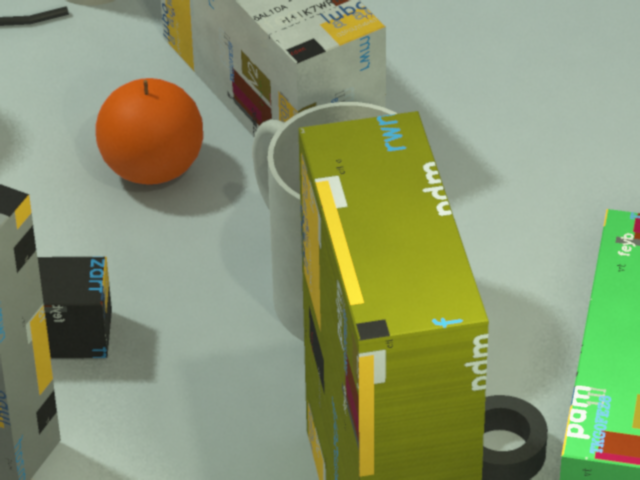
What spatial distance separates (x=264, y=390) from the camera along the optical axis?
58.42 inches

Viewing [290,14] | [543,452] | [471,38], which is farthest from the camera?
[471,38]

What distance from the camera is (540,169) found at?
1.613m

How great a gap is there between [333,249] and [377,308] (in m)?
0.045

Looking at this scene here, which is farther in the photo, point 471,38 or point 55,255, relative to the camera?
point 471,38

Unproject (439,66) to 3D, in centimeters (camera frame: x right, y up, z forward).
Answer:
(7.8, 11.3, 168.4)

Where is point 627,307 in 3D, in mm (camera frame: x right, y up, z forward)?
(147, -32, 1240)

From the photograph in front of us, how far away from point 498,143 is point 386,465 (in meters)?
0.416

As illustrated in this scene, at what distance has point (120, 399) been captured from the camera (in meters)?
1.481

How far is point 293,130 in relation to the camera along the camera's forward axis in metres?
1.481

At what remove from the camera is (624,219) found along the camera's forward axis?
4.211 ft

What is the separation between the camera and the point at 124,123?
1568mm

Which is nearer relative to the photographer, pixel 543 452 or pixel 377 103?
pixel 543 452

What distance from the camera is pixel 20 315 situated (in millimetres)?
1359

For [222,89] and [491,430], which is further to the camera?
[222,89]

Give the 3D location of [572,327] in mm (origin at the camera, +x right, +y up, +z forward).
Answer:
(148, -51, 1516)

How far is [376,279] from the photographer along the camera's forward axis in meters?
1.221

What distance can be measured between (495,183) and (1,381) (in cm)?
38.1

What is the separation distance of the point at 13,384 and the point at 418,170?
260mm

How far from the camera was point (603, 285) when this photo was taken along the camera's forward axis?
125.1 cm

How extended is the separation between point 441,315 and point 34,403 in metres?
0.300

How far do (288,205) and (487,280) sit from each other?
0.162m

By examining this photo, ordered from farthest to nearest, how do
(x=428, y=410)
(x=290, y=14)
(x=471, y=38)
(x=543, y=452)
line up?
(x=471, y=38)
(x=290, y=14)
(x=543, y=452)
(x=428, y=410)
